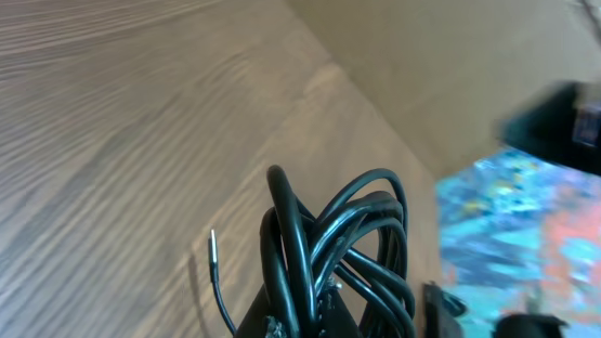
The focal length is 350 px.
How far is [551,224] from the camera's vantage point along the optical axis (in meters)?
0.946

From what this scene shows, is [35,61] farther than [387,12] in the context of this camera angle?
No

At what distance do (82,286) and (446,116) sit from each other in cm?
81.7

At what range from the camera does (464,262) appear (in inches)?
43.08

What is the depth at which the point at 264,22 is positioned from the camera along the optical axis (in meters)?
0.679

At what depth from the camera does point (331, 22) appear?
81.0cm

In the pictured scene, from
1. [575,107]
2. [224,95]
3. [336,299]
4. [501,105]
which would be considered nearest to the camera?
[336,299]

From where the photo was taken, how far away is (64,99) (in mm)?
310

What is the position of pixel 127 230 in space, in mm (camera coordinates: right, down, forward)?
(-143, 51, 290)

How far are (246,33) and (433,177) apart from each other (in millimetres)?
614

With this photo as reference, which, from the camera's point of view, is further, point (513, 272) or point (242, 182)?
point (513, 272)

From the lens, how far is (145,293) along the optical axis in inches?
10.82

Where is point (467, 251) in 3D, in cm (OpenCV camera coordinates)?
(51.5, 25.6, 106.9)

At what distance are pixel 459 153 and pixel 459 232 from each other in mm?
286

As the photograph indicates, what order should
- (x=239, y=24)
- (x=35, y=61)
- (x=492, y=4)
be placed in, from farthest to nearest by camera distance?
(x=492, y=4)
(x=239, y=24)
(x=35, y=61)

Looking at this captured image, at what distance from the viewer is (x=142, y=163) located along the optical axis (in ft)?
1.092

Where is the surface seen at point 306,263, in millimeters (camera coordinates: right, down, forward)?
(2, 24, 87)

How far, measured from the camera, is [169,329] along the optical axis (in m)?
0.273

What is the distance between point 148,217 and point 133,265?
4.6 centimetres

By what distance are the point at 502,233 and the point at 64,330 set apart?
1075 millimetres

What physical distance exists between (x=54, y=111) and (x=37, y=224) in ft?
0.345

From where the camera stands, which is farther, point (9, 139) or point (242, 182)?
point (242, 182)

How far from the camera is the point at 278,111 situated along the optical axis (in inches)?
21.66
